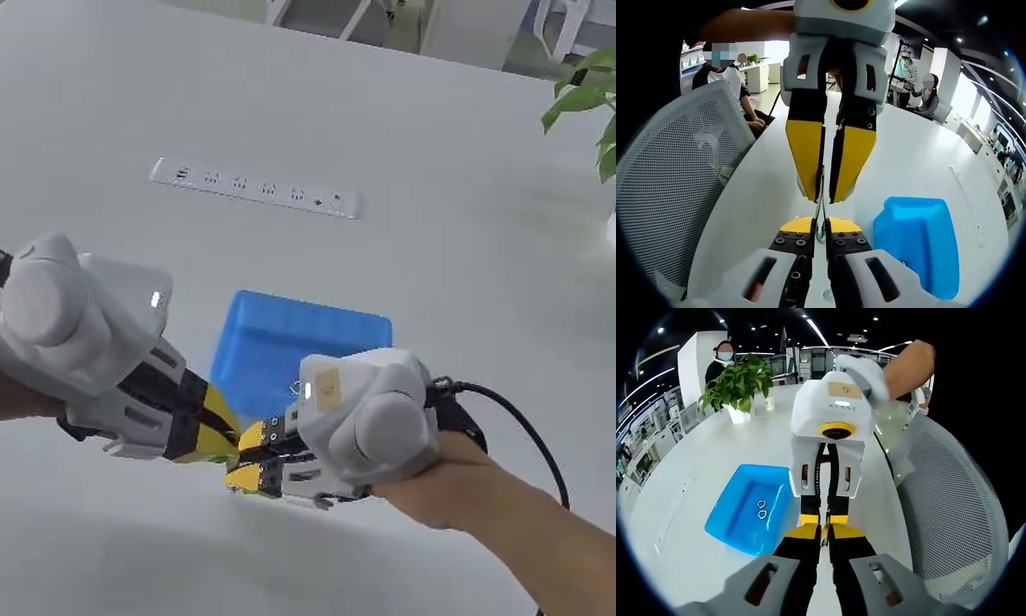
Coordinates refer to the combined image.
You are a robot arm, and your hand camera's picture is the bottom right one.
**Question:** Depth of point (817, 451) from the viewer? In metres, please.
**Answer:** Close to 0.15 m.

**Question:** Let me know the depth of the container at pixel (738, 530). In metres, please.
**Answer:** Maybe 0.19 m.

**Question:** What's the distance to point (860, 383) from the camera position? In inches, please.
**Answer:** About 4 in from the camera.

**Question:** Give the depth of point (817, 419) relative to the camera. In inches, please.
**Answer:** The depth is 4 in.

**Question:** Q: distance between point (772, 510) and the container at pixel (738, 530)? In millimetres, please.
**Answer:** 80 mm

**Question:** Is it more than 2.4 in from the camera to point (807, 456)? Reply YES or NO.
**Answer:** YES.

